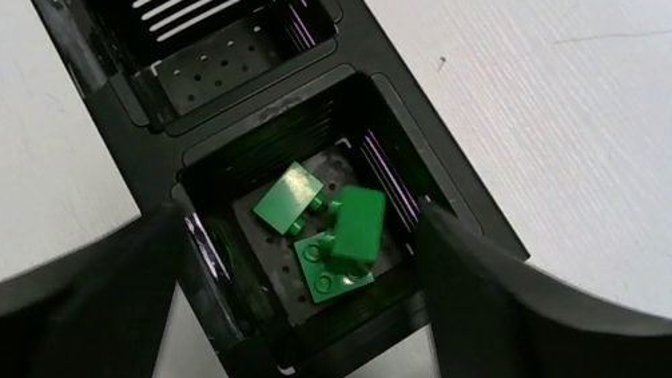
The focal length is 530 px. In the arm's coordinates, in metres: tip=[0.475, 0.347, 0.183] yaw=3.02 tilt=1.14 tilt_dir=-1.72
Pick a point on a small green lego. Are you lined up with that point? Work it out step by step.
Small green lego: pixel (297, 193)
Going straight down, the gripper lands at: (297, 246)
Error right in the image ≈ -0.001 m
Error up in the image ≈ 0.024 m
Image right, in the arm's axes = (cos(yaw), sin(yaw)) = (cos(3.02), sin(3.02)) = (-0.993, 0.121)
Image up, in the arm's axes = (-sin(yaw), cos(yaw)) = (-0.121, -0.993)
Move = error right × image right + error up × image up = -0.001 × (-0.993, 0.121) + 0.024 × (-0.121, -0.993) = (-0.002, -0.024) m
New position = tip + move = (0.475, 0.347) + (-0.002, -0.024) = (0.473, 0.323) m
Distance to move = √((-0.002)² + (-0.024)²) = 0.024 m
Lined up (within 0.02 m)? 0.024 ≥ 0.02, so no
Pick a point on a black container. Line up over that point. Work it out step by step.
Black container: pixel (229, 59)
Going straight down, the gripper lands at: (297, 246)
Error right in the image ≈ -0.041 m
Error up in the image ≈ 0.106 m
Image right, in the arm's axes = (cos(yaw), sin(yaw)) = (cos(3.02), sin(3.02)) = (-0.993, 0.121)
Image up, in the arm's axes = (-sin(yaw), cos(yaw)) = (-0.121, -0.993)
Move = error right × image right + error up × image up = -0.041 × (-0.993, 0.121) + 0.106 × (-0.121, -0.993) = (0.028, -0.110) m
New position = tip + move = (0.475, 0.347) + (0.028, -0.110) = (0.503, 0.237) m
Distance to move = √(0.028² + (-0.110)²) = 0.114 m
Lined up before the move (within 0.02 m)? 0.114 ≥ 0.02, so no
